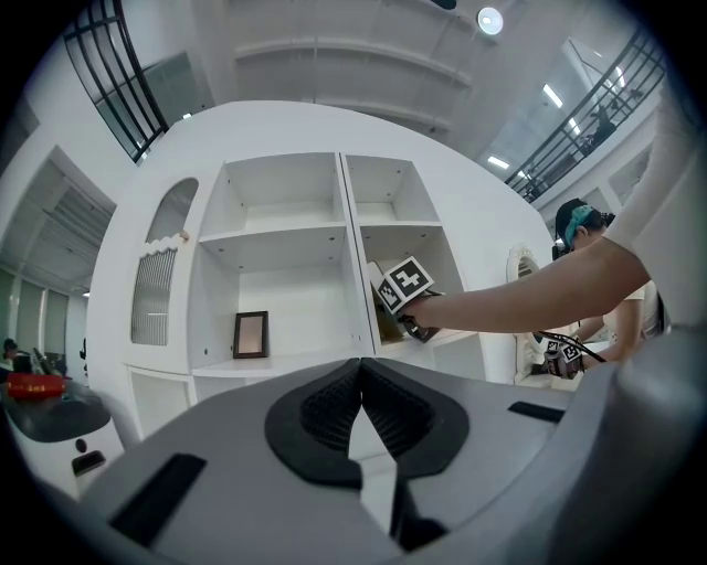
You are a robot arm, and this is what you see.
Q: Give the depth of the surface at <285, 242> relative to the camera.
A: ~423 mm.
Q: The surface at <483, 243> from the surface at <214, 266>, distance?
A: ~1265 mm.
Q: Tell me if the surface at <477, 151> is nearer to the camera than 1400 mm. (yes/no)
A: No.
Q: I need to know: is the surface at <453, 225> nearer the camera than the surface at <243, 328> is? (yes/no)
A: No.
Q: So how much further back is the surface at <483, 243> than the surface at <214, 266>, then?
A: ~450 mm.
Q: What's the camera's distance to the surface at <491, 273>?
A: ~785 mm.
